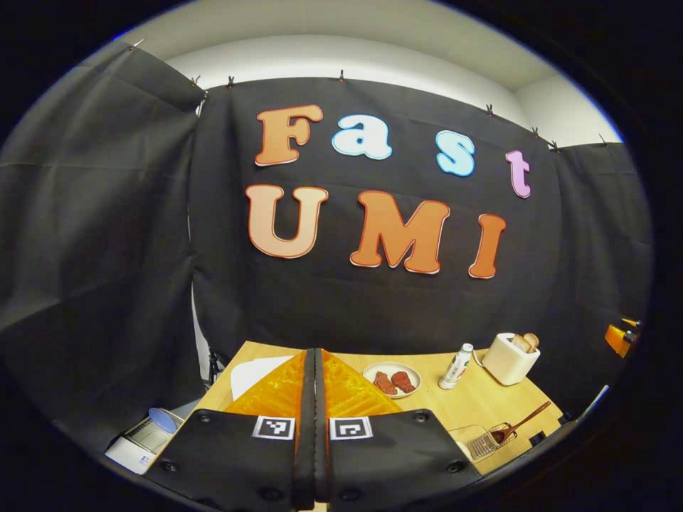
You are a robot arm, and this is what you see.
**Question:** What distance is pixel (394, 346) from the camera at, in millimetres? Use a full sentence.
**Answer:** In camera coordinates, pixel (394, 346) has a depth of 851 mm.

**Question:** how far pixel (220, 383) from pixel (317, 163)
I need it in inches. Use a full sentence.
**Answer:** distance from pixel (220, 383) to pixel (317, 163) is roughly 34.5 in

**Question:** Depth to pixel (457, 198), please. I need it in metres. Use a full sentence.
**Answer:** Relative to the camera, pixel (457, 198) sits at a depth of 0.769 m.

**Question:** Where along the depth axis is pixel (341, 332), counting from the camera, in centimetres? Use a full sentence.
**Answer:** From the viewpoint of this photo, pixel (341, 332) is 85.2 cm away.

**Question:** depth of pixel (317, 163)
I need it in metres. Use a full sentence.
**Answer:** Pixel (317, 163) sits 0.759 m from the camera.

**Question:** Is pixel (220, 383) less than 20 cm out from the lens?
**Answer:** no

